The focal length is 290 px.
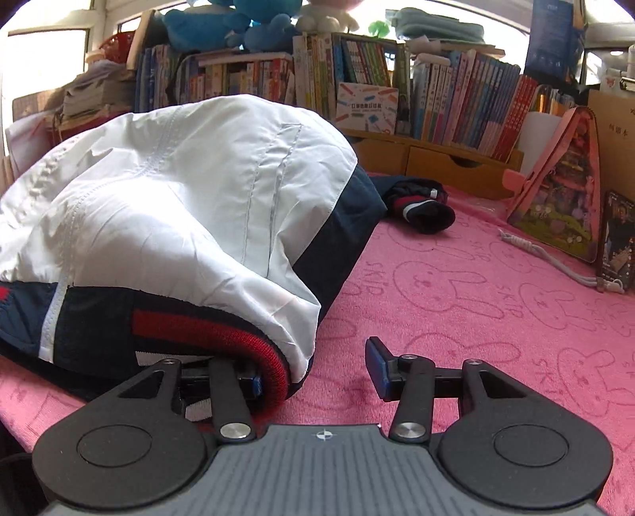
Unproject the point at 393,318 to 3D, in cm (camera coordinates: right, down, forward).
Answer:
(5.1, 3.4, 21.9)

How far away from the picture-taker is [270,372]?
10.0 centimetres

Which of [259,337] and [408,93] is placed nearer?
[259,337]

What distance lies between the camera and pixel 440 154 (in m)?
0.510

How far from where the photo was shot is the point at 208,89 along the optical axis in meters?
0.524

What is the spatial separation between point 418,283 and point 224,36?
0.624 meters

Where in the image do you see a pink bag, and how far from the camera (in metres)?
(556, 199), 0.358 metres

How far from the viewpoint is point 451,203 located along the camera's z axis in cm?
45.0

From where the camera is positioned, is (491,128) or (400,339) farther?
(491,128)

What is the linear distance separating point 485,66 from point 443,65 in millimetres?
98

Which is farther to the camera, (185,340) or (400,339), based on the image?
(400,339)

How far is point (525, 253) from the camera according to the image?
0.349m

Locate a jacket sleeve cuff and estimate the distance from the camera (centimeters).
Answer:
(421, 206), 34.5 centimeters

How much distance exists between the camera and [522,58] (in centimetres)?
43.4

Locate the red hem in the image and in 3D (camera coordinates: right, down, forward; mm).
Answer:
[238, 341], at (-29, 23, 96)

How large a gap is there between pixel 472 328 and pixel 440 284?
59 mm

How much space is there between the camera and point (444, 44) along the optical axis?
1.423 ft

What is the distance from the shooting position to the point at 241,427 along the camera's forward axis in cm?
5.9

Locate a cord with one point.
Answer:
(556, 258)

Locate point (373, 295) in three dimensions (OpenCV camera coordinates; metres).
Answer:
(0.039, 0.018, 0.241)

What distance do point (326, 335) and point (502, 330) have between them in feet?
0.482
